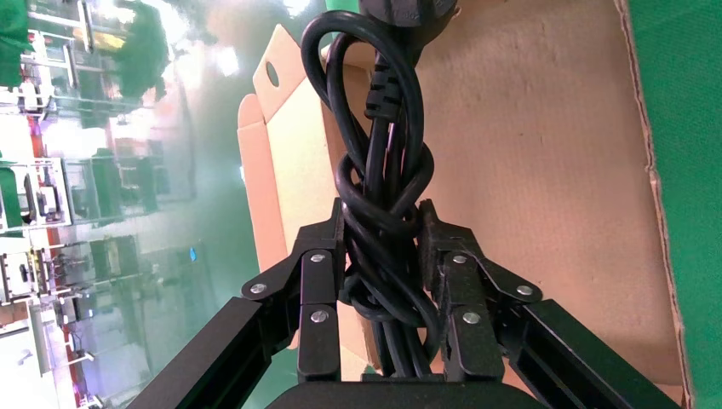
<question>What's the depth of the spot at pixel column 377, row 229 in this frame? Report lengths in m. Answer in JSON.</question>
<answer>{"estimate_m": 0.142}</answer>
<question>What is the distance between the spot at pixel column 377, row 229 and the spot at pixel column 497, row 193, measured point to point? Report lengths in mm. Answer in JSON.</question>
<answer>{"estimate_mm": 107}</answer>
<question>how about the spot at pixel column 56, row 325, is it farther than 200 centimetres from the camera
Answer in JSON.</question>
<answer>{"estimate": true}</answer>
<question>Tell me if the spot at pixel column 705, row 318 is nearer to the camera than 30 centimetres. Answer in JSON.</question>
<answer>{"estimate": true}</answer>
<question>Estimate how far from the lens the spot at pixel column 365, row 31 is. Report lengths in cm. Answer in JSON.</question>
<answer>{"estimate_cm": 12.4}</answer>
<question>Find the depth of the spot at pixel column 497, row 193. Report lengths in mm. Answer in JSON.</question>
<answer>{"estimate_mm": 218}</answer>
